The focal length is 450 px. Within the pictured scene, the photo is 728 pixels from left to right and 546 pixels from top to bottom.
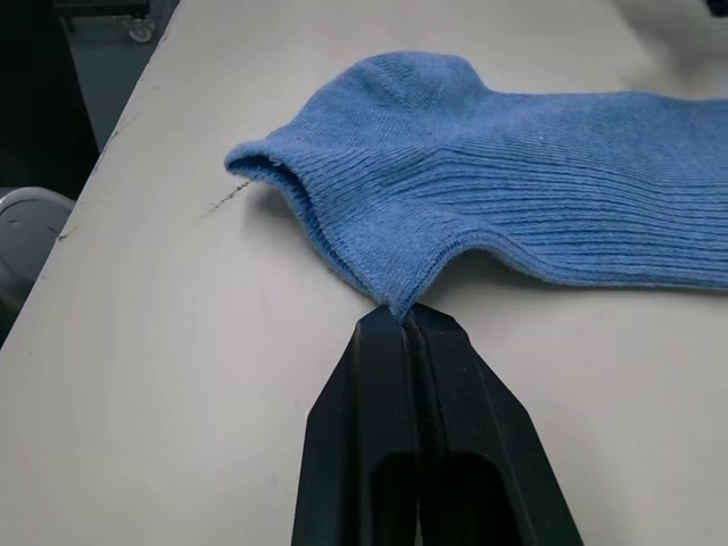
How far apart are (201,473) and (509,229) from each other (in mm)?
87

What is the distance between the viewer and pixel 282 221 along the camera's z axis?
11.5 centimetres

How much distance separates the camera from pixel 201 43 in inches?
6.59

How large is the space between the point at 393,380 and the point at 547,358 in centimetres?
4.4

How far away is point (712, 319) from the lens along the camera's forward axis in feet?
0.33

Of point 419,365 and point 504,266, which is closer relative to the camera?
point 419,365

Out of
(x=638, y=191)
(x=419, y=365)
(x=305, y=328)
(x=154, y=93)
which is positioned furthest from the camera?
(x=154, y=93)

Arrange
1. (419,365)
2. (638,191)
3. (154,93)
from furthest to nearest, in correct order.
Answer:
(154,93) > (638,191) > (419,365)

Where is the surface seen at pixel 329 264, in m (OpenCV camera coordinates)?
(-0.008, -0.002, 0.108)

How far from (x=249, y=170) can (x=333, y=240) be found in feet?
0.10

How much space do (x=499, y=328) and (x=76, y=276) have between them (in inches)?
3.99

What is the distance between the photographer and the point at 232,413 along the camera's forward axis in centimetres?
8.9

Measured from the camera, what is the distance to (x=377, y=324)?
0.09m

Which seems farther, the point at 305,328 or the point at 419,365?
the point at 305,328

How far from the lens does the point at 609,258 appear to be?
109 mm

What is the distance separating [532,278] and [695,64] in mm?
130

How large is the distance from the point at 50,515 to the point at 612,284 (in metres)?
0.13

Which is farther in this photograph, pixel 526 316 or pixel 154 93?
pixel 154 93

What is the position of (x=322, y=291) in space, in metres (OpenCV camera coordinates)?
(-0.009, 0.004, 0.104)

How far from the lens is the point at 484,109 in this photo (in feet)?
0.46

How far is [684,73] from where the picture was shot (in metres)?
0.16

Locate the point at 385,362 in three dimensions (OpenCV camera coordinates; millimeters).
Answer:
(4, 15, 73)

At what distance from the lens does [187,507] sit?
0.08 m
